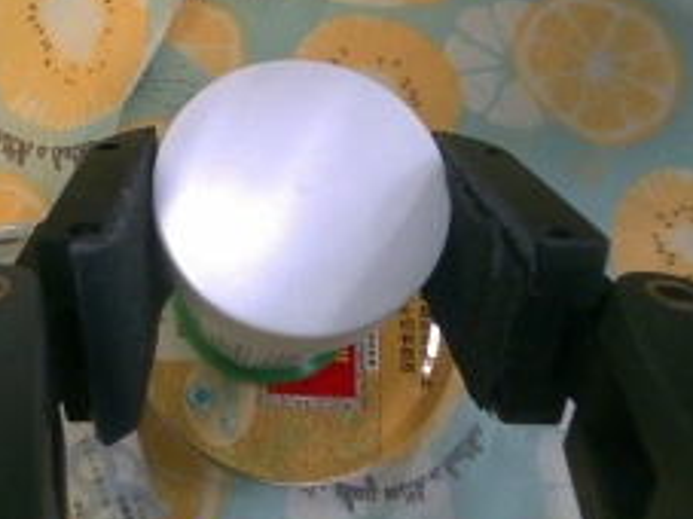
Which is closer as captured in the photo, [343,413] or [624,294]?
[624,294]

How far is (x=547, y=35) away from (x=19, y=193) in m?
0.153

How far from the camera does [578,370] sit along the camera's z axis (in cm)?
8.6

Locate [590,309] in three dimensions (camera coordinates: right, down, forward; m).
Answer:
(0.029, 0.006, 0.085)

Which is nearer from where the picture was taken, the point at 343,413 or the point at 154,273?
the point at 154,273

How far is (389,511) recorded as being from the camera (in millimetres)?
155

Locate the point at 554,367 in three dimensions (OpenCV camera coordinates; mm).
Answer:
(25, 13, 88)

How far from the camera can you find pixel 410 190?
8.9cm

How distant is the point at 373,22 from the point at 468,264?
0.121 m

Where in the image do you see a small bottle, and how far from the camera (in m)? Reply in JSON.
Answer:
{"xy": [300, 209], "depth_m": 0.084}

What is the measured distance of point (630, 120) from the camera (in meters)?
0.197

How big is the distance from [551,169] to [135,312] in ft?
0.452

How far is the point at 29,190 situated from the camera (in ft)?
0.470

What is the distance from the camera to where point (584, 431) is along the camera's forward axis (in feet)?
0.272

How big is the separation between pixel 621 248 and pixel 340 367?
0.292 ft

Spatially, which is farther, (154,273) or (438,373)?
(438,373)

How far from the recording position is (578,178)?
0.189m

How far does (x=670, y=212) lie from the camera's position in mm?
189
